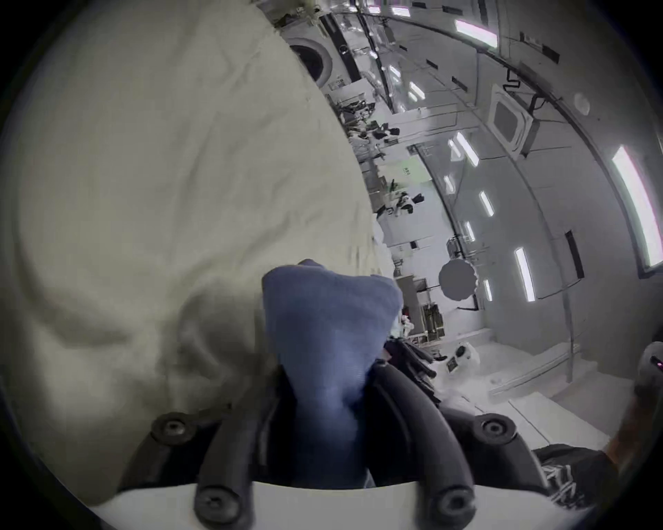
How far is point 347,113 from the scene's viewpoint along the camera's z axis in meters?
5.299

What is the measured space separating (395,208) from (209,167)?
170.32 inches

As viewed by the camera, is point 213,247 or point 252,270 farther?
point 252,270

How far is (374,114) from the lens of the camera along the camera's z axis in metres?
5.493

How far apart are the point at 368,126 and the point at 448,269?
13.836 ft

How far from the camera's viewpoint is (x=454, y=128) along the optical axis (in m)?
5.017

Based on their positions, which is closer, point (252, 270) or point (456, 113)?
point (252, 270)

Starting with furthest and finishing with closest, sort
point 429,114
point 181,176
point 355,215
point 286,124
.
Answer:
point 429,114 > point 355,215 > point 286,124 > point 181,176

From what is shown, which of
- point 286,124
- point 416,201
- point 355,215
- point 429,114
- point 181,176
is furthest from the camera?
point 429,114

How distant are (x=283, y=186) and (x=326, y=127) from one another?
0.424 metres

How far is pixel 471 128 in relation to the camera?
4.865m

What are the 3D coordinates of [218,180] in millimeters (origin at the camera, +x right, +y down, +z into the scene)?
(-72, -54, 104)

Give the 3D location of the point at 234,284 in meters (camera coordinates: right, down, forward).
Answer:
(-0.060, 0.012, 0.112)

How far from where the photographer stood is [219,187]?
4.15 inches

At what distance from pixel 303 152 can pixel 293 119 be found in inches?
2.36

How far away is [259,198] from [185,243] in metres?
0.078

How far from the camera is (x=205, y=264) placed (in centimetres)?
9.4

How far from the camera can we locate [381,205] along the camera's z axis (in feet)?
14.661

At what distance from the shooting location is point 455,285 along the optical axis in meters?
3.407

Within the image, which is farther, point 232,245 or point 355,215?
point 355,215

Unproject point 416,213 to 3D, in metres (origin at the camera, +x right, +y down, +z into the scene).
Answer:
(2.253, -1.374, 4.783)

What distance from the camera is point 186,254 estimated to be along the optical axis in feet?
0.272

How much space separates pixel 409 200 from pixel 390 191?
1.533 feet
